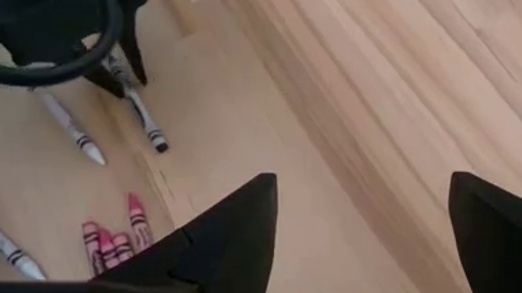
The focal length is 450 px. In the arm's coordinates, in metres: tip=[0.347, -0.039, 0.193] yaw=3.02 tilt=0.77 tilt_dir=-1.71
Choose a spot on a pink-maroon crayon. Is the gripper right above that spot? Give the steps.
Pink-maroon crayon: at (141, 227)
Where the gripper would land: (334, 263)
Gap right in the image ~ -0.128 m
Gap up in the image ~ 0.021 m
Image right, in the arm's axes = (cos(yaw), sin(yaw)) = (cos(3.02), sin(3.02)) = (-0.993, 0.121)
Image up, in the arm's axes = (-sin(yaw), cos(yaw)) = (-0.121, -0.993)
Move = gap right * image right + gap up * image up = -0.128 * (-0.993, 0.121) + 0.021 * (-0.121, -0.993) = (0.125, -0.036) m
Goal = tip + move = (0.347, -0.039) + (0.125, -0.036) = (0.472, -0.075) m
Distance to move = sqrt(0.125**2 + (-0.036)**2) = 0.130 m
Lined up (within 0.02 m)? 0.130 >= 0.02, so no
